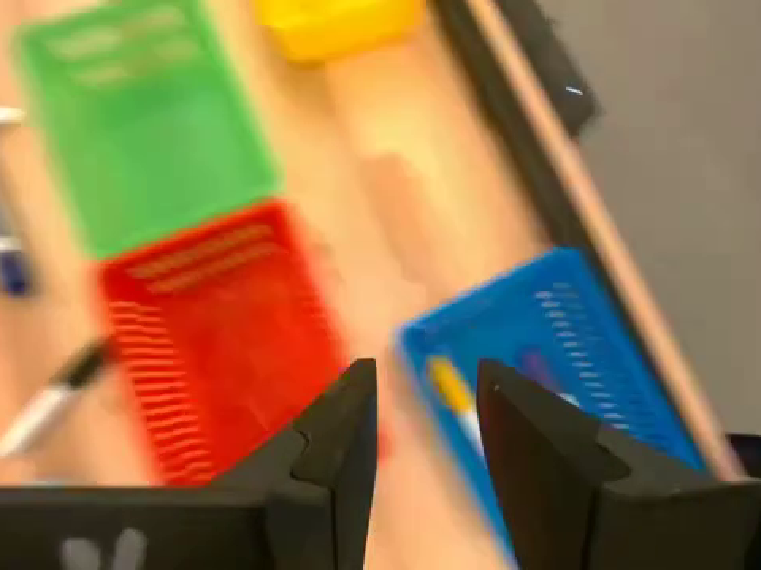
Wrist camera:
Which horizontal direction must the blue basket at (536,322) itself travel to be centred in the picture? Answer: Left.
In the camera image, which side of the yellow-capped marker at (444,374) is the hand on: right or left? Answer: Left.
